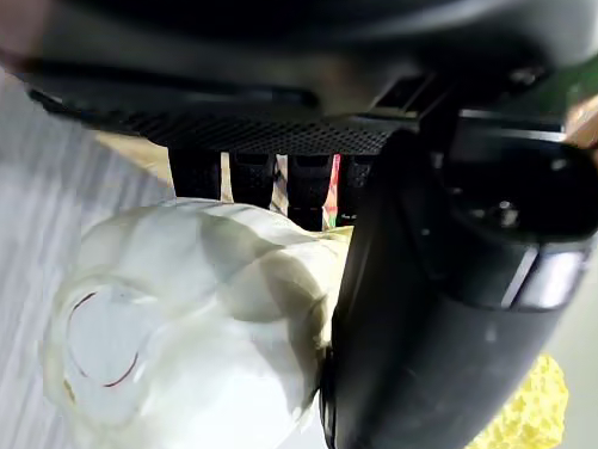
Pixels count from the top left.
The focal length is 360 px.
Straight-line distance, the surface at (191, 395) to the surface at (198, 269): 27 millimetres.
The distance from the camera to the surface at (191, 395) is 74 millimetres.
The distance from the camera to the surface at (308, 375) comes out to 78 millimetres.
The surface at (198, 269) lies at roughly 80 millimetres from the camera.
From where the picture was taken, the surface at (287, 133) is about 82 millimetres away.
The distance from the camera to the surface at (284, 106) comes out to 62 millimetres.
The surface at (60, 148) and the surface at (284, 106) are 1028 millimetres apart.
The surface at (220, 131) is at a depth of 80 millimetres.
